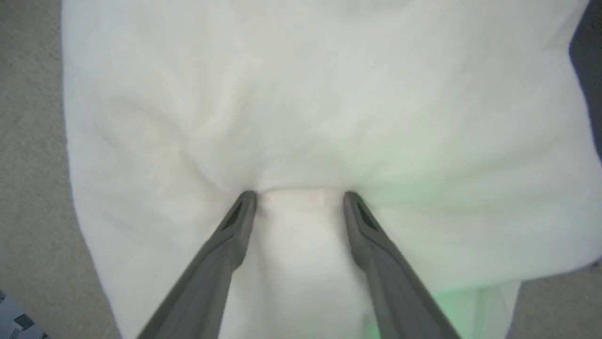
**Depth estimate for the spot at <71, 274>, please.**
112 mm

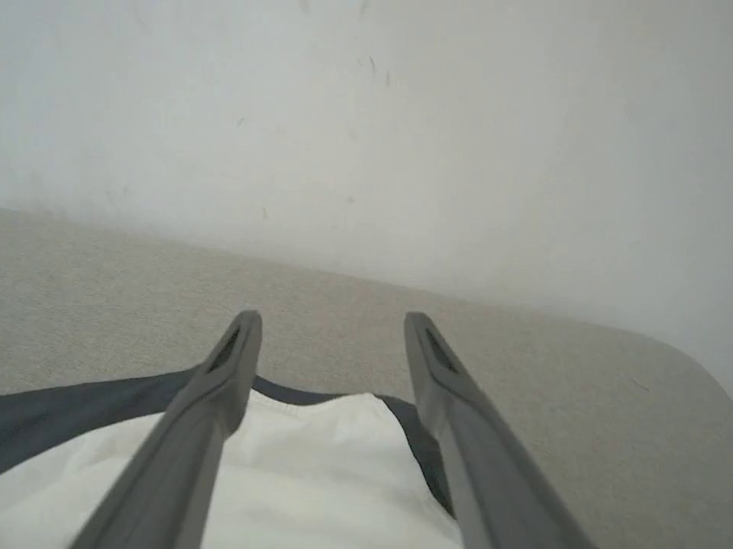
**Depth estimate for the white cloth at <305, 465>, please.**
224 mm

